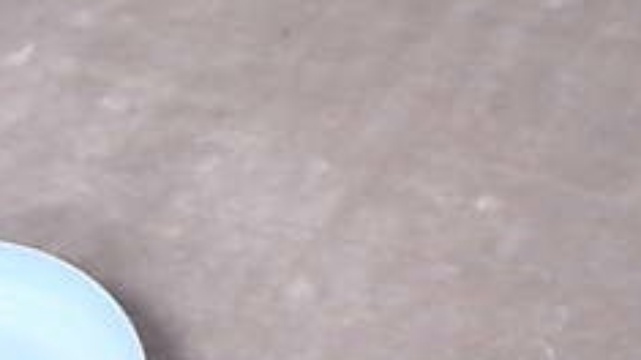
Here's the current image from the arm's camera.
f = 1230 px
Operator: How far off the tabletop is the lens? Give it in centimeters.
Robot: 34.7 cm
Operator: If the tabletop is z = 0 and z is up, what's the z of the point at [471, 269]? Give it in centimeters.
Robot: 0.0 cm
